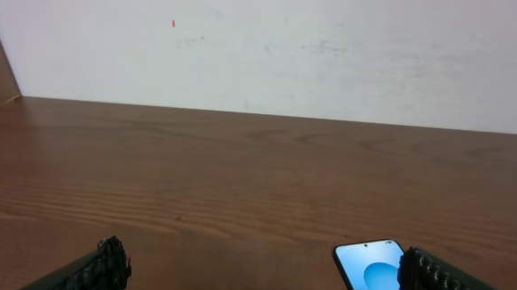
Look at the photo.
The arm's lateral step to align the jaws with the phone is 10.7 centimetres to the right.
